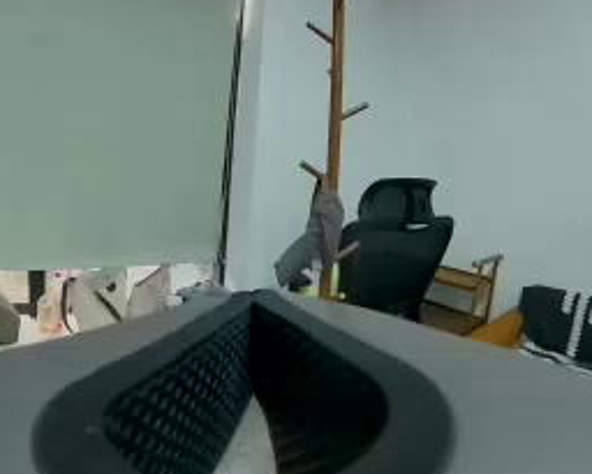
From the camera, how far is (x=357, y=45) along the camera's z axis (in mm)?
1910

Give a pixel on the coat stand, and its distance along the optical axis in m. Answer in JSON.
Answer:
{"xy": [338, 123], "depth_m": 0.918}

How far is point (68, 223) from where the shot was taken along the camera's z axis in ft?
4.86

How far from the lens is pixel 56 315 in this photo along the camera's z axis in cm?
137.4

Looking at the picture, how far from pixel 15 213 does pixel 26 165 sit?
0.771ft

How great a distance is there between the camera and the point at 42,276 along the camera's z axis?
1.45m

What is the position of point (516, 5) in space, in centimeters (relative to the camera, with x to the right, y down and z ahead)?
(124.6, -114.4, 146.2)

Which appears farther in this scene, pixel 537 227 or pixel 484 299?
pixel 484 299

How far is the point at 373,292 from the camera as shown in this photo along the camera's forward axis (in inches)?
54.66

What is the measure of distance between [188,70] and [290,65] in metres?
0.54

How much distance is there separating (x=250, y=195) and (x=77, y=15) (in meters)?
1.24

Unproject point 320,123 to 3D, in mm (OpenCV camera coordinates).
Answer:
(143, -615, 1858)

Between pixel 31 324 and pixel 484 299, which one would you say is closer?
pixel 31 324

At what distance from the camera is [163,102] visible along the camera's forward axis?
1.58 meters

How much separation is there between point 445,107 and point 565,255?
105.4 centimetres

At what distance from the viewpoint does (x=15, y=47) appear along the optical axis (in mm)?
1108

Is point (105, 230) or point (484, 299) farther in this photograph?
point (484, 299)

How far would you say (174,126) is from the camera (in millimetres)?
1643
